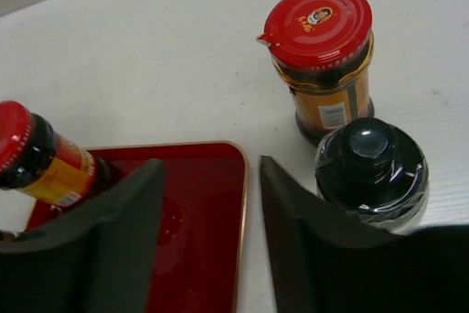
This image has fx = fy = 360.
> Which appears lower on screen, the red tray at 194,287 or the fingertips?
the red tray at 194,287
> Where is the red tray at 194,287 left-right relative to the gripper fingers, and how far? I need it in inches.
0.7 left
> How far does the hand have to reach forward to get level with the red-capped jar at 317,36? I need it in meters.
0.094
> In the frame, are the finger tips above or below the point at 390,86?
below
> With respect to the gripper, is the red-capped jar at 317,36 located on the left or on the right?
right
